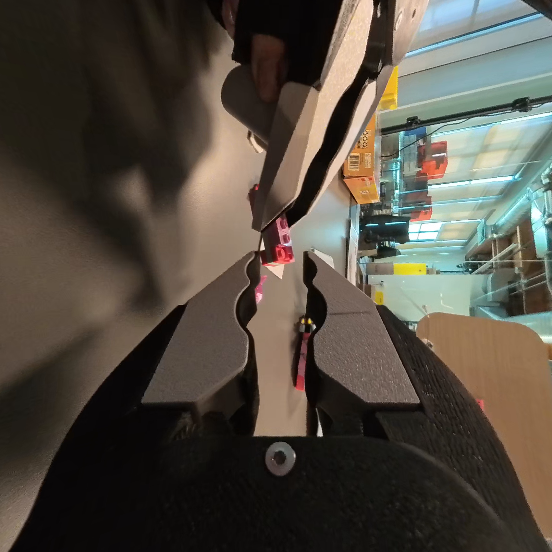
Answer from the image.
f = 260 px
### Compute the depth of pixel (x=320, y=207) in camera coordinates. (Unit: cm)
39.5 cm

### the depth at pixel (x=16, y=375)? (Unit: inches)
3.2 in

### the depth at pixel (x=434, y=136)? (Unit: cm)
389.3 cm

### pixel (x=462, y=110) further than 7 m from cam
no

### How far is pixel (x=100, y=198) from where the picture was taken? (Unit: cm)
10.4 cm

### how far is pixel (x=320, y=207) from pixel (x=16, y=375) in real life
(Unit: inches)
14.6 in

